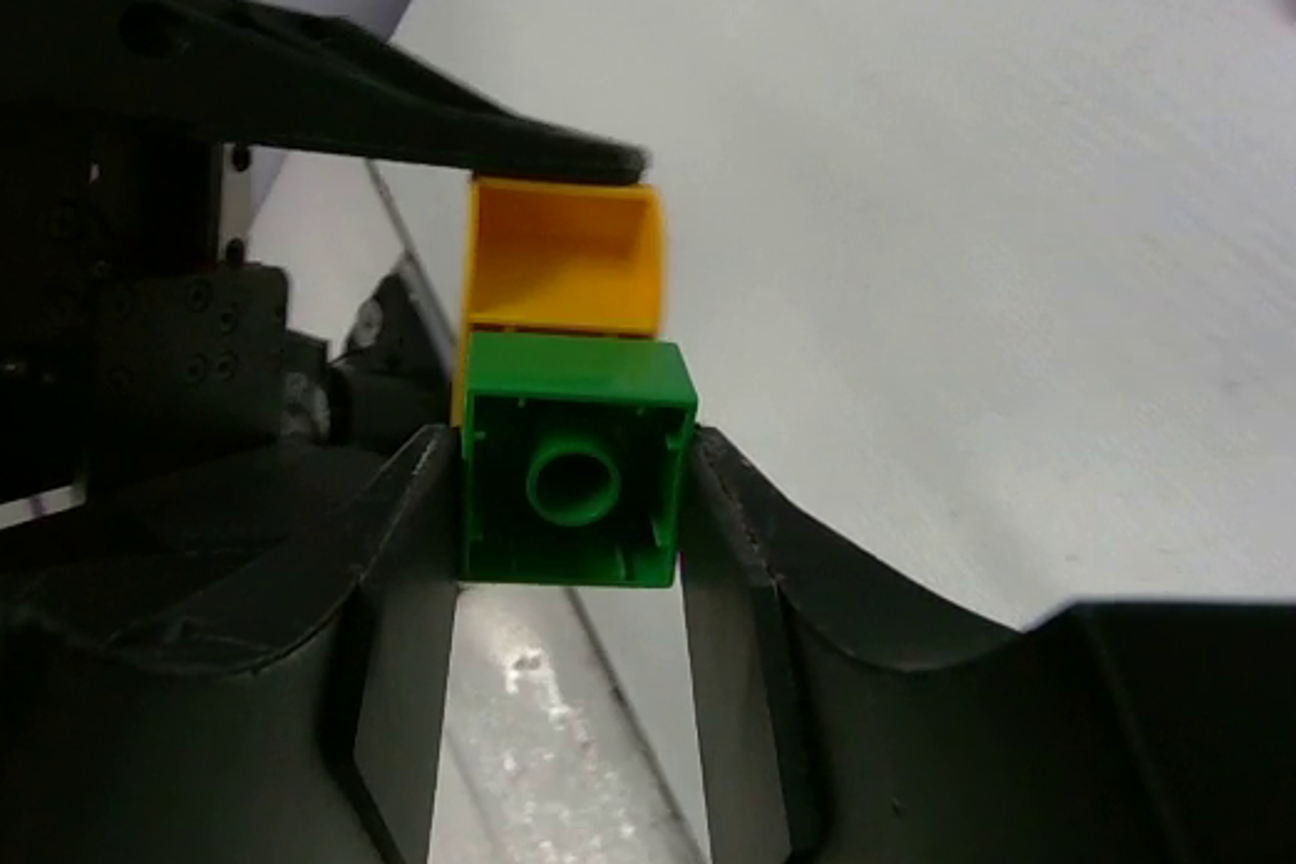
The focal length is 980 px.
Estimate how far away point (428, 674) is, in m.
0.11
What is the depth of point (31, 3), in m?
0.13
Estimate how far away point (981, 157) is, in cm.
33.6
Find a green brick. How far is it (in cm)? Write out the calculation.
Pixel: (574, 423)
Edge pixels: (571, 585), (583, 339)
Span in the image = sqrt((583 - 571)^2 + (585 - 339)^2) = 246 px
Actual span ≈ 3.5 cm
Depth = focal length * actual span / span in the image = 980 * 3.5 / 246 = 13.9 cm
